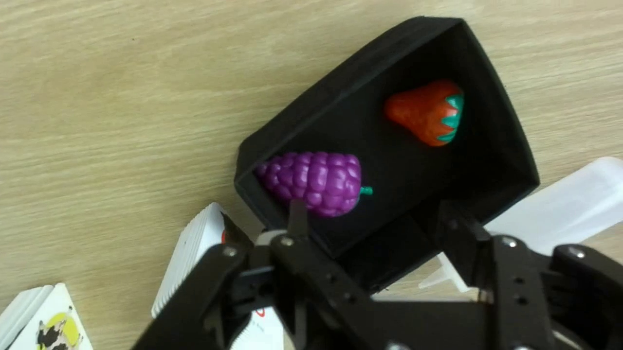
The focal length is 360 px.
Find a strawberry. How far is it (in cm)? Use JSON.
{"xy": [426, 114], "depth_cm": 23.6}
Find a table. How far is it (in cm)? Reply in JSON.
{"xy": [121, 122], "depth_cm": 25.8}
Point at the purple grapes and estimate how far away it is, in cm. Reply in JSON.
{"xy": [316, 182], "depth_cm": 24.3}
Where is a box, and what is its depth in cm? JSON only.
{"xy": [350, 84], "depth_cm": 20.9}
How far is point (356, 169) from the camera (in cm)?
25.5
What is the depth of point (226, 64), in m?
0.251
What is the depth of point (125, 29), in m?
0.234
